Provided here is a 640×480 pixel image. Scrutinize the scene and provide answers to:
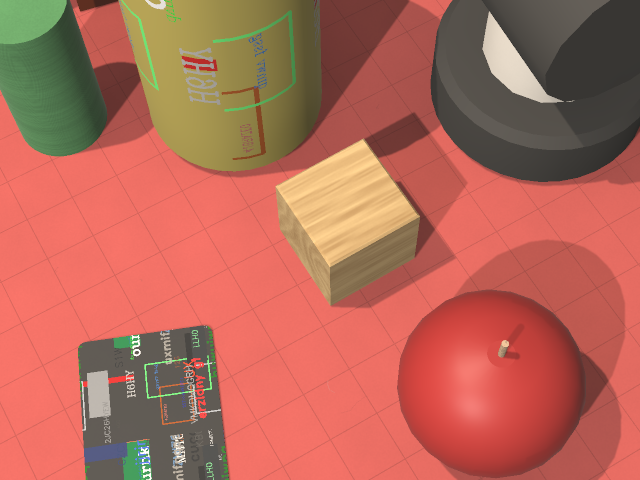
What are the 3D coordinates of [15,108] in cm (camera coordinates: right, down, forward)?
(-12.4, -5.4, 47.6)

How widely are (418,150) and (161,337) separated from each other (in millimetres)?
136

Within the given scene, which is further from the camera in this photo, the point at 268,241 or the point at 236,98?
the point at 268,241

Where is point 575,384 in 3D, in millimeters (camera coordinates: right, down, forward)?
(89, 50, 405)

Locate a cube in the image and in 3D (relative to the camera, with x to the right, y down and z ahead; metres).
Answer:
[347,221], at (0.010, -0.007, 0.445)

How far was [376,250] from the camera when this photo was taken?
1.478 ft

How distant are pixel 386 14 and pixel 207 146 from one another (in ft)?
0.380

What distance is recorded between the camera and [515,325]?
40.4 centimetres

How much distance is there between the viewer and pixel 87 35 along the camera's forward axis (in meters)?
0.533

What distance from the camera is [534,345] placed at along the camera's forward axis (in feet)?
1.315

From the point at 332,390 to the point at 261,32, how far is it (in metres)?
0.143

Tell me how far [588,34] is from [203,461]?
0.696ft

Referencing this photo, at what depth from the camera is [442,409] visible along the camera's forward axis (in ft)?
1.313

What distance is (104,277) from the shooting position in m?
0.481

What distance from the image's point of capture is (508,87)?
1.560 feet

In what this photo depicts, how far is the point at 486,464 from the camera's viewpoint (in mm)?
405

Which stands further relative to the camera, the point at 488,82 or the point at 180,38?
the point at 488,82
